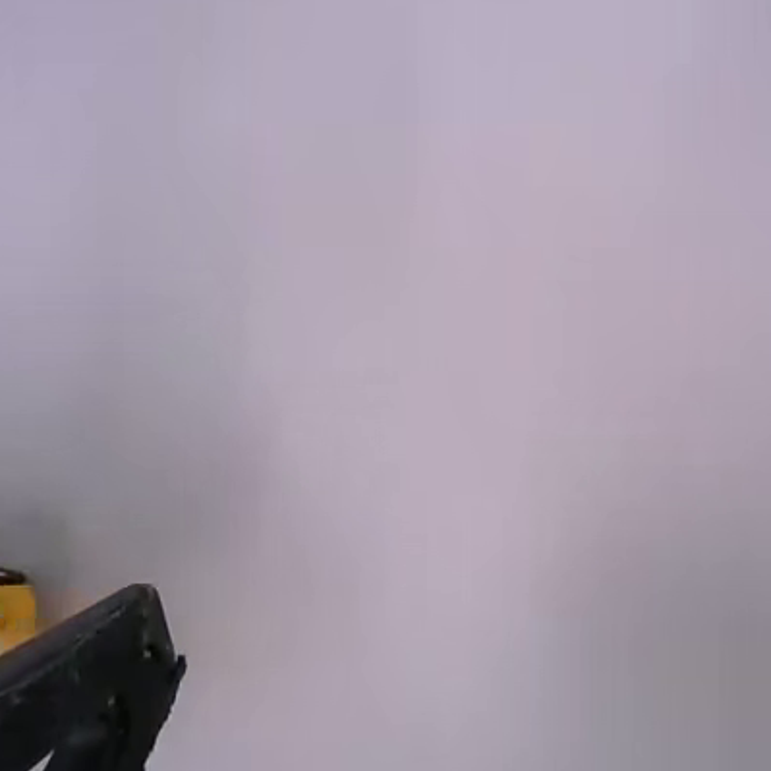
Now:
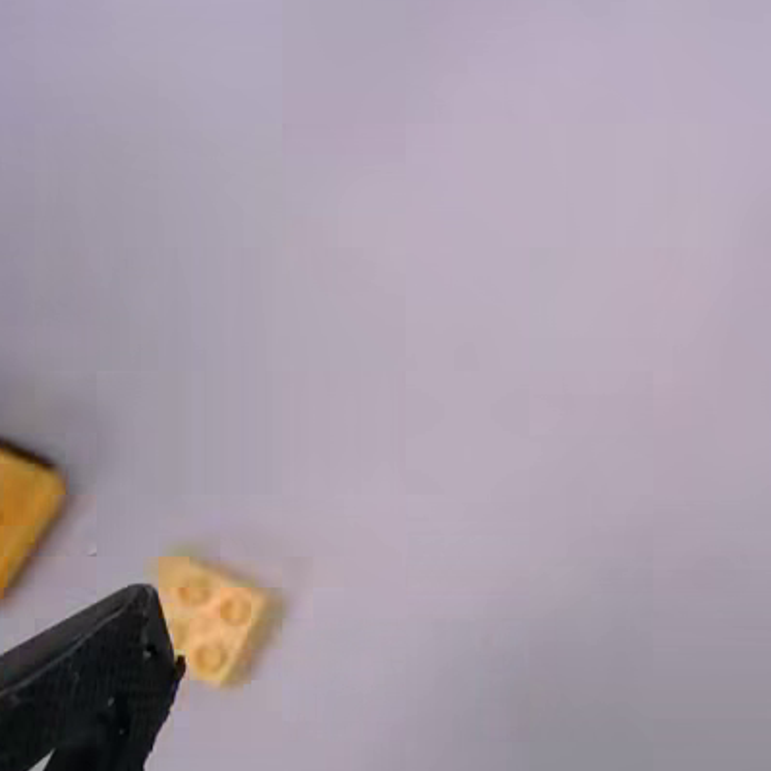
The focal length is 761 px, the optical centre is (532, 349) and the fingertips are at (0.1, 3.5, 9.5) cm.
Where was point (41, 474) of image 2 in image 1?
[10, 590]
